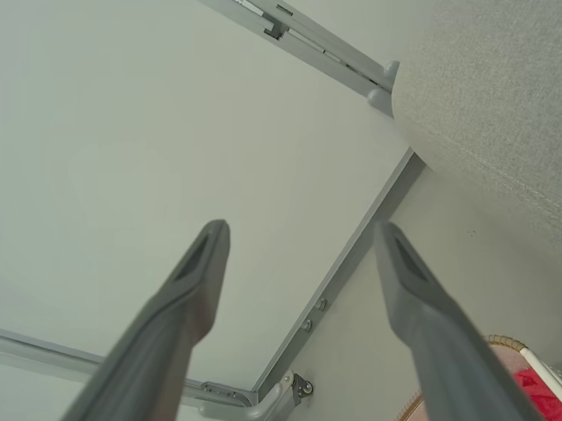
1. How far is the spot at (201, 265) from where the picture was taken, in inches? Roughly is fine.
4 inches from the camera.
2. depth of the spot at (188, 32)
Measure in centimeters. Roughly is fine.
About 73 centimeters from the camera.
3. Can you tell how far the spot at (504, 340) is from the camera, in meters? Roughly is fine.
The spot at (504, 340) sits about 0.40 meters away.
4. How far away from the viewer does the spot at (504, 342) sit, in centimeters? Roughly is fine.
40 centimeters or so.
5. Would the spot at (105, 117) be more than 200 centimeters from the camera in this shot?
no
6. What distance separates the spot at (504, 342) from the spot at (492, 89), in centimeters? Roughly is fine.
Best guess: 28 centimeters.
